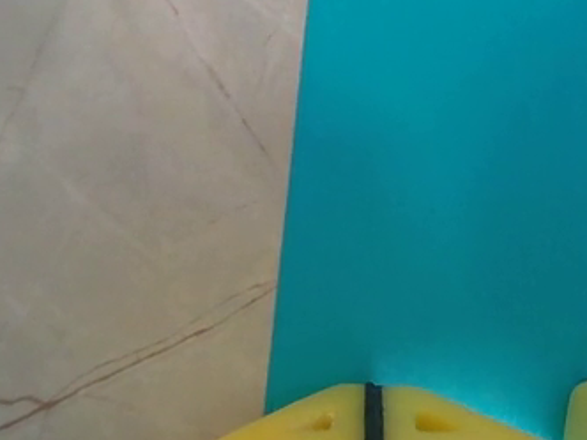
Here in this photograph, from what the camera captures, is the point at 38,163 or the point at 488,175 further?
the point at 488,175

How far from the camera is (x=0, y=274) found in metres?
0.070

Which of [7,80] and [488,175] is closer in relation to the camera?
[7,80]

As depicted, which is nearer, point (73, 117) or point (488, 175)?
point (73, 117)

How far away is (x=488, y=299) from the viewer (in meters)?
0.095

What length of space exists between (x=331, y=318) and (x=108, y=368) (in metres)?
0.027

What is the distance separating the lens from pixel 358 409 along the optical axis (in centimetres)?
8.3

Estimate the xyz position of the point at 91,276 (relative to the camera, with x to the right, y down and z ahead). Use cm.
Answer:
(-2.0, 0.6, 7.4)

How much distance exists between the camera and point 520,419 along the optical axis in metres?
0.104

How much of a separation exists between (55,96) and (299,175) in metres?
0.028

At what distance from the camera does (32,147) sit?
67 mm

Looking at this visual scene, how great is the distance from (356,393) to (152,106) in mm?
43

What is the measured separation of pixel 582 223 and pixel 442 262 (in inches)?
0.92

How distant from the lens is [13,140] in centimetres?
6.6

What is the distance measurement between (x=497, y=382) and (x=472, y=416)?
0.073 ft

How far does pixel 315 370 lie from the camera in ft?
0.295

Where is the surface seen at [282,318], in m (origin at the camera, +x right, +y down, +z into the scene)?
(-0.001, 0.012, 0.086)

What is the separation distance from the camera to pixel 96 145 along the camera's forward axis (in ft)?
0.229

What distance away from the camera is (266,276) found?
0.083 meters

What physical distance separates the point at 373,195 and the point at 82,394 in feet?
0.129

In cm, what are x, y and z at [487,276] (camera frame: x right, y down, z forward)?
(2.7, 0.8, 9.4)
